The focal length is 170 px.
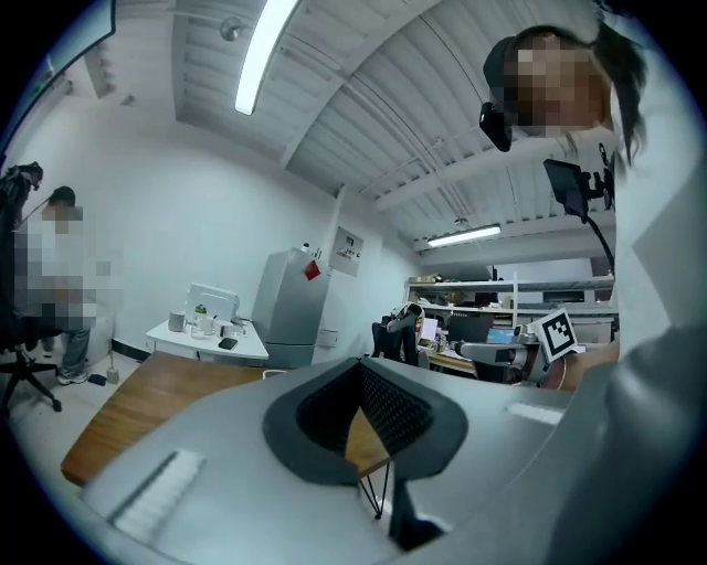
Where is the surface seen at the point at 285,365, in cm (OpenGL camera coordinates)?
(-62.9, -78.5, -133.2)

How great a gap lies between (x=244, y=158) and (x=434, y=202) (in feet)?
9.13

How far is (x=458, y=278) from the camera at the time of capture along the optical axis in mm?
4048

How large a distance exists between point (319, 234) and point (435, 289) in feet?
8.04

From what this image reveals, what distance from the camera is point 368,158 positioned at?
1.86 m

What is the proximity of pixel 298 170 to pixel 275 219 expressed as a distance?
0.86 meters

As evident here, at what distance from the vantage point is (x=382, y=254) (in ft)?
9.81

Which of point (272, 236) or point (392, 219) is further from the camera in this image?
point (392, 219)

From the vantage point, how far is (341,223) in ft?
7.41

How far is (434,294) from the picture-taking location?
3475mm

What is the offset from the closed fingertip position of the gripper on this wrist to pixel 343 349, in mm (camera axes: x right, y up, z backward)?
(-183, -924, -2084)

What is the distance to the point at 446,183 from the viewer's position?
1758mm

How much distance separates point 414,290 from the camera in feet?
11.27

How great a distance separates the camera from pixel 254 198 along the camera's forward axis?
1.70 m

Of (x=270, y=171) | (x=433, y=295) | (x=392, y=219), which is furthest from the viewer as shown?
(x=433, y=295)

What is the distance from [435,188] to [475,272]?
2623mm

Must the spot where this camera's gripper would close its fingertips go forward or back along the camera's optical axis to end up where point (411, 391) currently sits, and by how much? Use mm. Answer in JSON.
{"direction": "back", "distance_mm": 43}

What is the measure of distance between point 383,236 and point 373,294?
1016 millimetres

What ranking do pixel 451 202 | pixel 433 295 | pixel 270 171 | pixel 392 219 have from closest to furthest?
pixel 270 171
pixel 451 202
pixel 392 219
pixel 433 295

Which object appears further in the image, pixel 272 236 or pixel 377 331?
pixel 377 331

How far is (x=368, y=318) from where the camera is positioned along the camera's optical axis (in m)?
2.54

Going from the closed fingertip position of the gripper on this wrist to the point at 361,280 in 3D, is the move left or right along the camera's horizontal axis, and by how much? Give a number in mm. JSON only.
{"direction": "right", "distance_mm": 83}

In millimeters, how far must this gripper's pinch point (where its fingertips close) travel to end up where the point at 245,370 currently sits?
754

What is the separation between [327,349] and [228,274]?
4.834ft

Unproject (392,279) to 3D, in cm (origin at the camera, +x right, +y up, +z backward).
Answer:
(71.3, -1.8, -315.5)

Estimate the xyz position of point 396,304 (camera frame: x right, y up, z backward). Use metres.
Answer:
(0.791, -0.496, -3.189)

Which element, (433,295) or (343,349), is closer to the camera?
(343,349)
